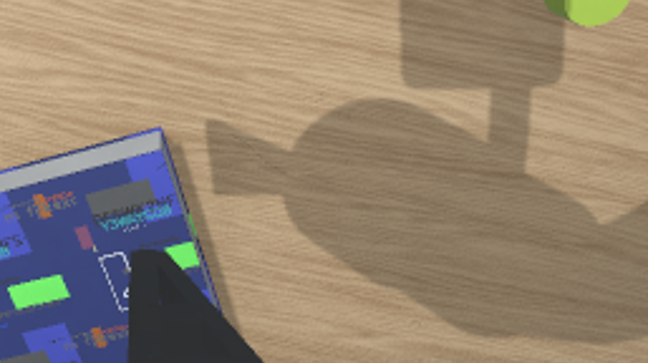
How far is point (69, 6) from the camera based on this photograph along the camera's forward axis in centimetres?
30.1

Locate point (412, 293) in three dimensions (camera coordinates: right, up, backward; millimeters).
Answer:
(50, -72, -452)

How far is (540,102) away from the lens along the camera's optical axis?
40.0 cm

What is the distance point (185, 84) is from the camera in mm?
340

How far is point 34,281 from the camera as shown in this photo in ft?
1.133

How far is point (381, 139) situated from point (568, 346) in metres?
0.215

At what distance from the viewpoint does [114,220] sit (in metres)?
0.338

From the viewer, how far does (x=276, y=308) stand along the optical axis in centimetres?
43.4

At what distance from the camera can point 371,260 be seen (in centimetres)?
43.1

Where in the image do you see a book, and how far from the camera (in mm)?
(66, 276), 349 mm

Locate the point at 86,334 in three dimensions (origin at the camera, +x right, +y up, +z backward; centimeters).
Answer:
(-14.7, -9.6, -37.3)

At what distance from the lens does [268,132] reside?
1.208ft
